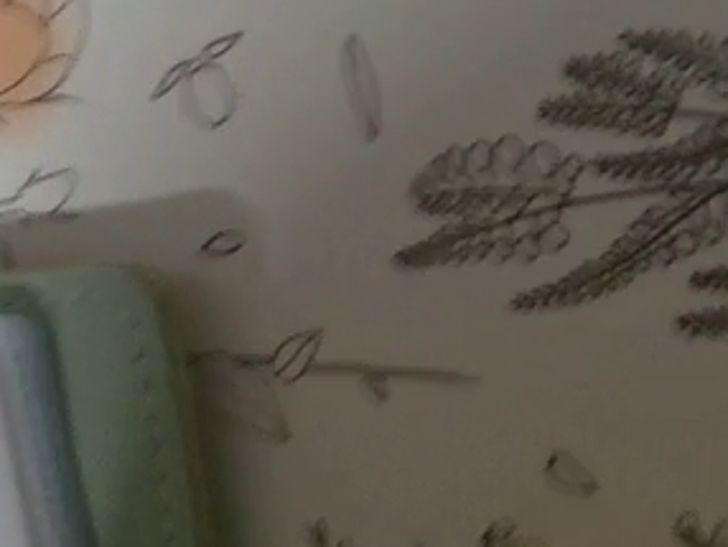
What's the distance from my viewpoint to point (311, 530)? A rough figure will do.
About 93 mm
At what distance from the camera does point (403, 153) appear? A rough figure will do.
About 84 mm
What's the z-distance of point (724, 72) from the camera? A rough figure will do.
About 76 mm
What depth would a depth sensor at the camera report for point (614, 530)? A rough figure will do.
About 83 mm
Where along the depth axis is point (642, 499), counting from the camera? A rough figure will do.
About 82 mm
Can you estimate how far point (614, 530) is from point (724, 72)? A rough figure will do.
About 36 mm
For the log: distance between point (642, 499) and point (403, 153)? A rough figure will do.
About 34 mm
